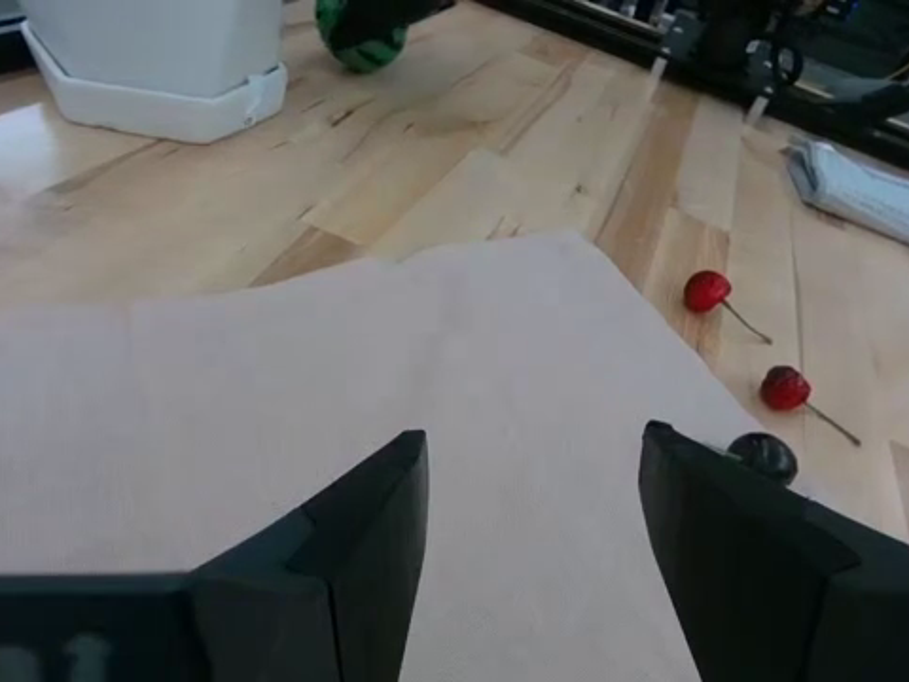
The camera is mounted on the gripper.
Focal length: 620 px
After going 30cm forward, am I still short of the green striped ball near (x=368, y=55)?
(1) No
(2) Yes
2
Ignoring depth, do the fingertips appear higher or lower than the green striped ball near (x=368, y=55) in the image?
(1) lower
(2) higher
1
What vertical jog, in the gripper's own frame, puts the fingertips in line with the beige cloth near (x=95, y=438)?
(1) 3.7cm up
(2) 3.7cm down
2
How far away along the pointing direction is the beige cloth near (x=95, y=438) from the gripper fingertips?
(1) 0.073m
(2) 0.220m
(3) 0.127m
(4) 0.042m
1
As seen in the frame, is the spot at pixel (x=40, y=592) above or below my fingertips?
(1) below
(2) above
1
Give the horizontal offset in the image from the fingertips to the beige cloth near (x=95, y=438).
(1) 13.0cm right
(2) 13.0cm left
2
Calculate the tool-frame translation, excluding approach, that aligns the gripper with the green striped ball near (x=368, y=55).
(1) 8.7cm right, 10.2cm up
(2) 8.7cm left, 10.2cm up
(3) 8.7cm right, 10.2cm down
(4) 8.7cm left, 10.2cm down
2
